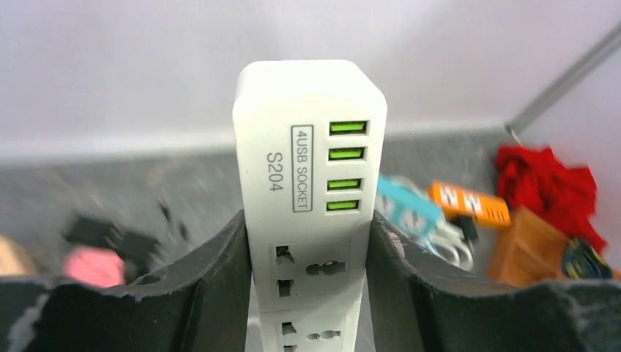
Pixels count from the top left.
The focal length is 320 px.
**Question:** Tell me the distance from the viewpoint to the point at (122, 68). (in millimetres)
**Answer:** 414 mm

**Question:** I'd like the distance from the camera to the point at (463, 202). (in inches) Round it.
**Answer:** 23 in

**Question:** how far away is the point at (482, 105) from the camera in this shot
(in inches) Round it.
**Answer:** 29 in

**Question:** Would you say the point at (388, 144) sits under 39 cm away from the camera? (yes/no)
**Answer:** No

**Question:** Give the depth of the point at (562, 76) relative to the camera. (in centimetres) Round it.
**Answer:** 69 cm

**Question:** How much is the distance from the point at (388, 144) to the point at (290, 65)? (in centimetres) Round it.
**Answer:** 57 cm

